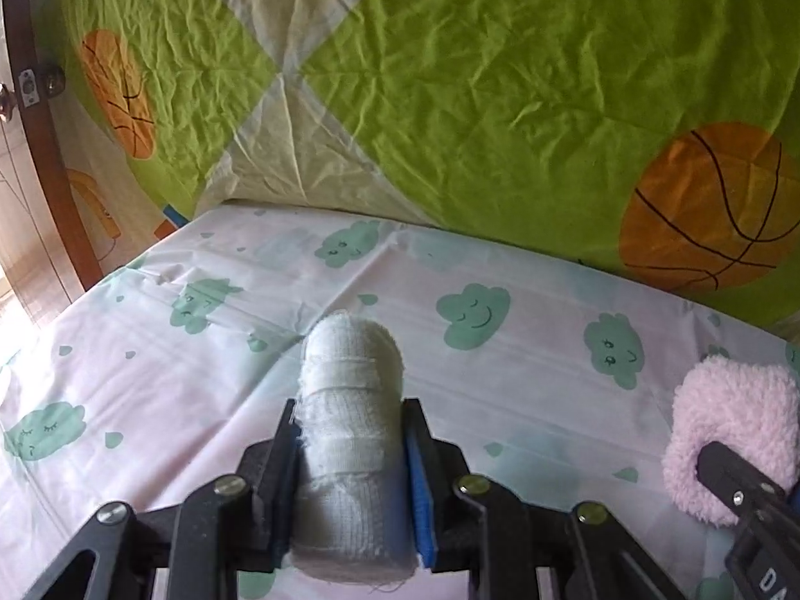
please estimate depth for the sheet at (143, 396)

0.200 meters.

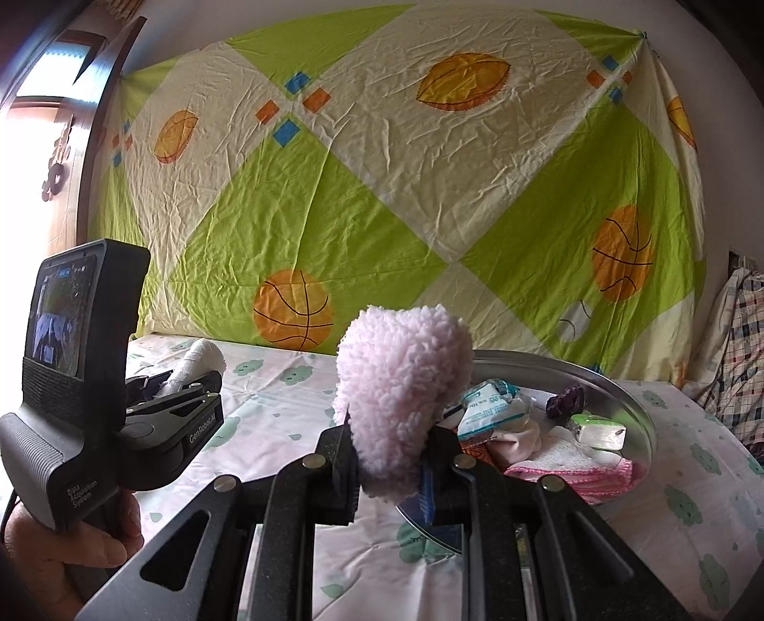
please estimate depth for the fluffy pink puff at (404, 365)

0.092 meters.

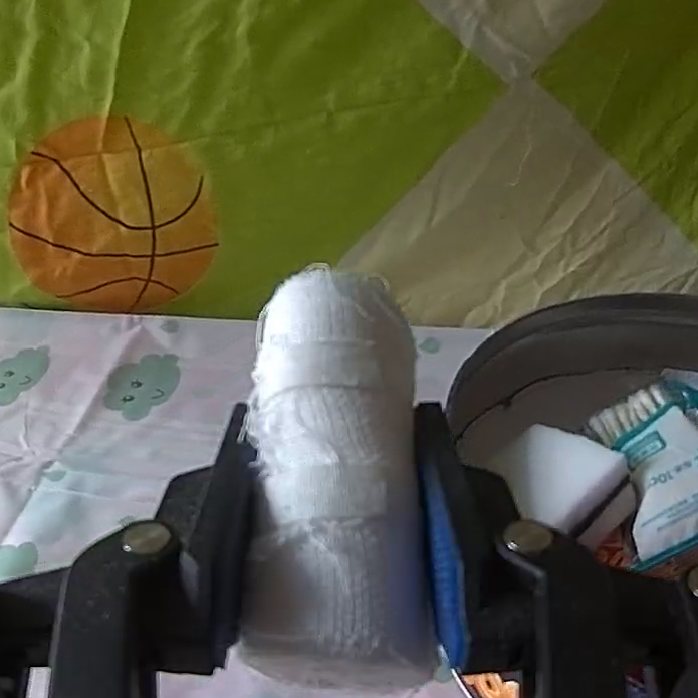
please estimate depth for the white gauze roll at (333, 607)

0.078 meters.

